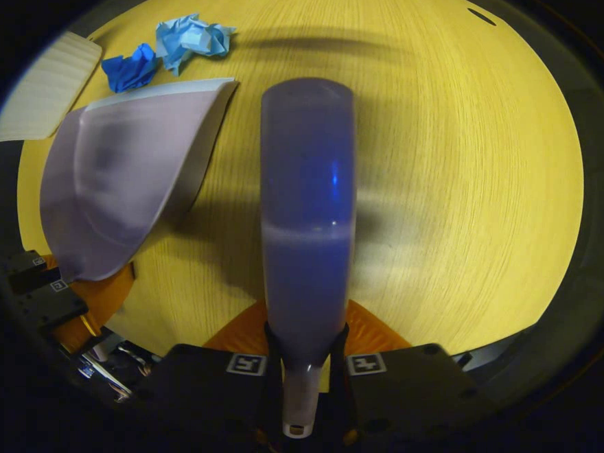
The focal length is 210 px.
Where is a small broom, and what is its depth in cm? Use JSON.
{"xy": [307, 213], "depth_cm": 7.8}
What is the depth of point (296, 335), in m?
0.090
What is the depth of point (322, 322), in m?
0.089
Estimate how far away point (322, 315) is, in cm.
8.8
